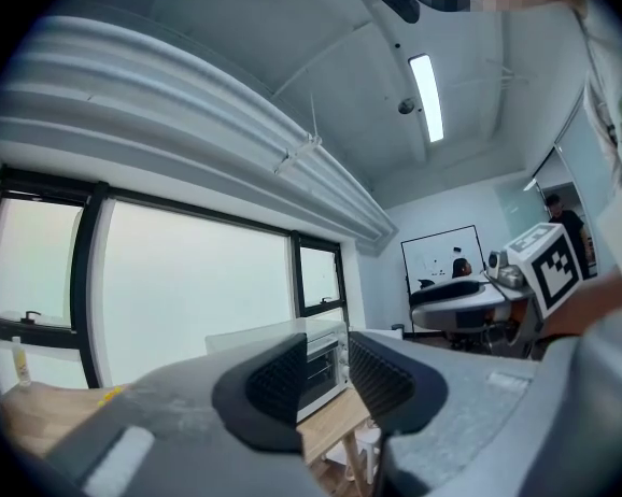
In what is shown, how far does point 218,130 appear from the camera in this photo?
2.377 feet

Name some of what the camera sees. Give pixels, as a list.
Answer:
- ceiling lamp (426, 97)

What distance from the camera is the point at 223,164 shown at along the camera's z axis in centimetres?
100.4

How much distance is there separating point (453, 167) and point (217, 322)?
3.931 meters

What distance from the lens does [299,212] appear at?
1.552 metres

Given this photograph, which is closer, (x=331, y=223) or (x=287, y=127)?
(x=287, y=127)

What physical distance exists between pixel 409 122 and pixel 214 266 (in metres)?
2.892

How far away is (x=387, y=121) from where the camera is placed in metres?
1.783

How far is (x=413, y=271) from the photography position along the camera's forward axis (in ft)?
7.298

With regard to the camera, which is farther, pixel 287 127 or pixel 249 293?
pixel 249 293

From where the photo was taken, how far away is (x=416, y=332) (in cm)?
220.0

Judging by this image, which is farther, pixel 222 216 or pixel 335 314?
pixel 335 314

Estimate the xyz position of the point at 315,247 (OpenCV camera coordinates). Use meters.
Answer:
(0.061, -0.006, 2.059)

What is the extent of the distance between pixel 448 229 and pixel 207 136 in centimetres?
313.5

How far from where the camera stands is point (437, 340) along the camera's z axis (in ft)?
6.082

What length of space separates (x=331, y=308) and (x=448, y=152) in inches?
136.05

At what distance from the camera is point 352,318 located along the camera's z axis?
6.980 ft

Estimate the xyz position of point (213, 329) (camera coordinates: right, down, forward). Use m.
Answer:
(-0.724, 0.592, 1.035)
